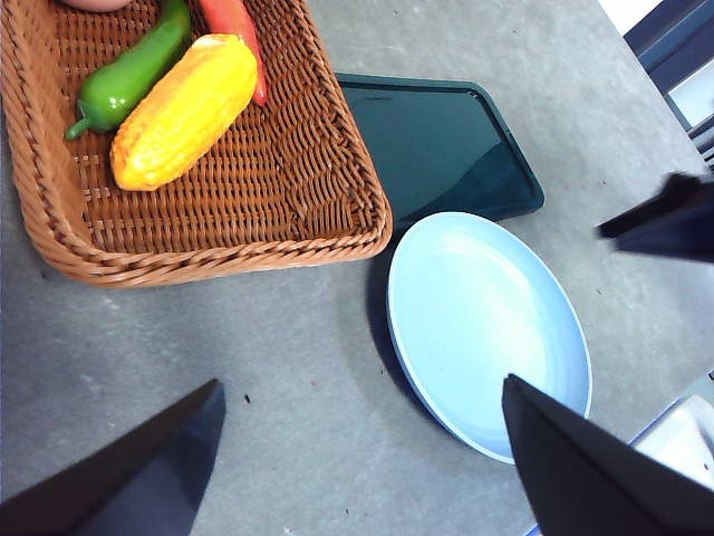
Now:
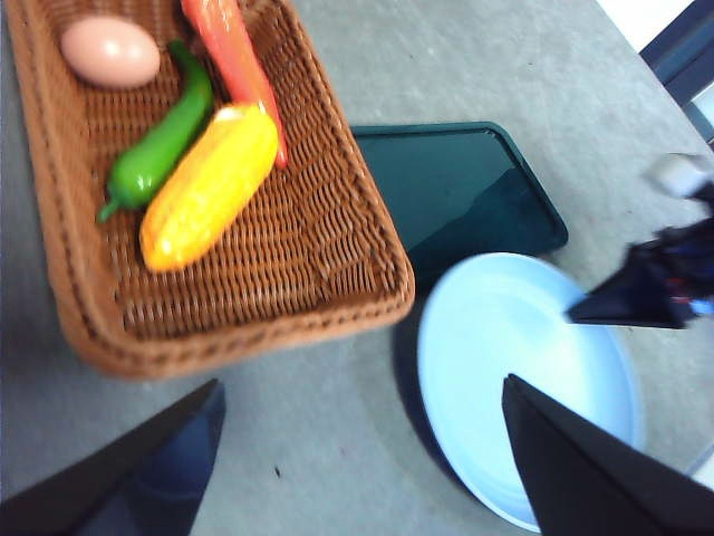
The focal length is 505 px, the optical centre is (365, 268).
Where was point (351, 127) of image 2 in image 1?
[334, 71]
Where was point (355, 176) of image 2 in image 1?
[336, 114]
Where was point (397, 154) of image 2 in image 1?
[379, 105]
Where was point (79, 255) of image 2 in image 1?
[47, 160]
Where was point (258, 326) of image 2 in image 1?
[231, 249]
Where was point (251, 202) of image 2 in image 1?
[228, 136]
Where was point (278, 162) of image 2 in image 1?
[257, 98]
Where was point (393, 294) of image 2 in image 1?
[370, 230]
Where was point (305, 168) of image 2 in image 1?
[284, 106]
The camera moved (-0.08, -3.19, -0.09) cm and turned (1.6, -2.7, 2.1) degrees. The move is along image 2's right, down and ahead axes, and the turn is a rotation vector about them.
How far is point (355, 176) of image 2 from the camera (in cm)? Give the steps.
In image 1: (336, 114)
Lens distortion: small
Corrected for the turn = (336, 114) rotated by (-1.6, 2.7, -2.1) degrees = (355, 130)
Parallax in y = 130 − 176 = -46 px
Pixels from centre = 130 − 268 = -138 px
Depth = (focal length × move down − pixels from centre × move ahead) / parallax = (505 × (-3.19) − (-138) × (-0.09)) / (-46) = (-1610.95 − 12.42) / (-46) = -1623.37 / (-46) = 35.3 cm
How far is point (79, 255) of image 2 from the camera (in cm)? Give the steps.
In image 1: (47, 160)
Lens distortion: small
Corrected for the turn = (47, 160) rotated by (-1.6, 2.7, -2.1) degrees = (77, 188)
Parallax in y = 188 − 255 = -67 px
Pixels from centre = 188 − 268 = -80 px
Depth = (focal length × move down − pixels from centre × move ahead) / parallax = (505 × (-3.19) − (-80) × (-0.09)) / (-67) = (-1610.95 − 7.2) / (-67) = -1618.15 / (-67) = 24.2 cm
